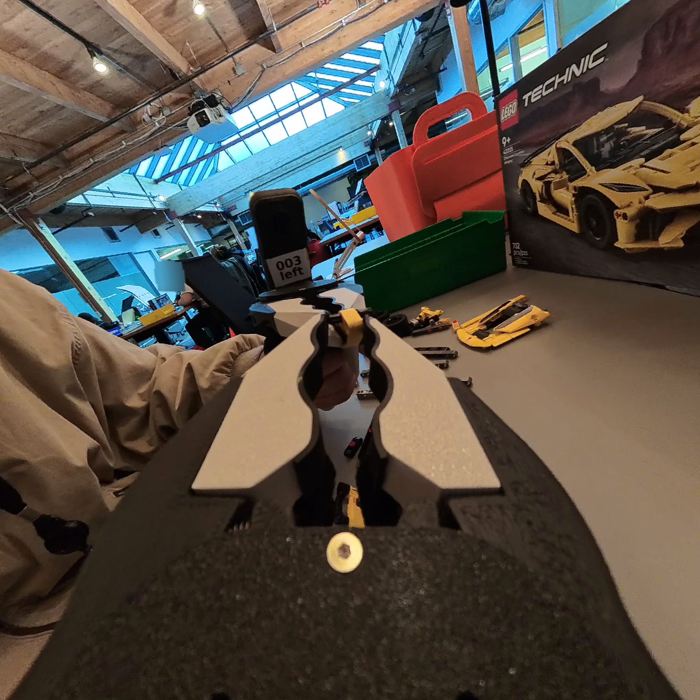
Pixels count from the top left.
Prompt: Range to point x=92, y=145? Don't use digits.
Response: One hundred sixty-four inches

Prompt: What depth would a depth sensor at the camera report for point x=587, y=27? Don't use digits.
Response: One hundred forty-three inches

Prompt: Compared with point x=67, y=44, is point x=535, y=316 closer to the camera?
Response: Yes

Prompt: Who's closer to the camera, point x=572, y=450 or point x=103, y=617?
Response: Point x=103, y=617

Prompt: what's the real distance point x=572, y=450 to point x=587, y=27
Don't use digits.
Response: Two hundred thirty-six inches

